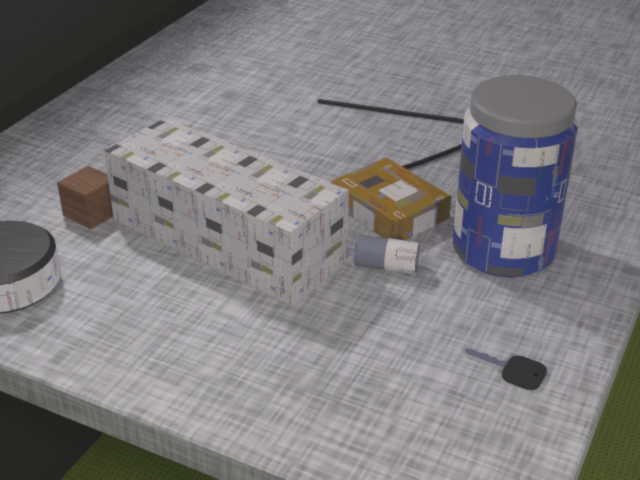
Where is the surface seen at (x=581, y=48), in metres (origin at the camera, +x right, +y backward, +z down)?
(0.307, -1.163, -0.225)

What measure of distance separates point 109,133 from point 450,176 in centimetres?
34.4

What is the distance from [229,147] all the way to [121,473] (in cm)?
75.1

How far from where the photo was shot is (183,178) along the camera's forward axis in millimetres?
790

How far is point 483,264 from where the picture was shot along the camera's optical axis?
795 mm

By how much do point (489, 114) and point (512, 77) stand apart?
64mm

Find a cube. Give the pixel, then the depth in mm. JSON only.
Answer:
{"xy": [86, 197], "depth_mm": 837}

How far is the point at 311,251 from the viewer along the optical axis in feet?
2.50

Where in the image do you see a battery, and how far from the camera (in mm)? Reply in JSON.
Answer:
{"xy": [386, 254], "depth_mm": 792}

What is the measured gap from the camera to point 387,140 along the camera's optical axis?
0.98m

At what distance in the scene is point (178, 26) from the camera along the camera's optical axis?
1.22m

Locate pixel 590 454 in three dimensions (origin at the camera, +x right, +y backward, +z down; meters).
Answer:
(0.397, -1.451, 0.314)

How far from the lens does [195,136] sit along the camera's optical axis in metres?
0.84

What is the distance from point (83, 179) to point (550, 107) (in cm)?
39.7

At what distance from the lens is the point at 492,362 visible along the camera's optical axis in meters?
0.71

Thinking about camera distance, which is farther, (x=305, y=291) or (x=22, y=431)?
(x=22, y=431)

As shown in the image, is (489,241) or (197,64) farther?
(197,64)

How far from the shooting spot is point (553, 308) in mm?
769
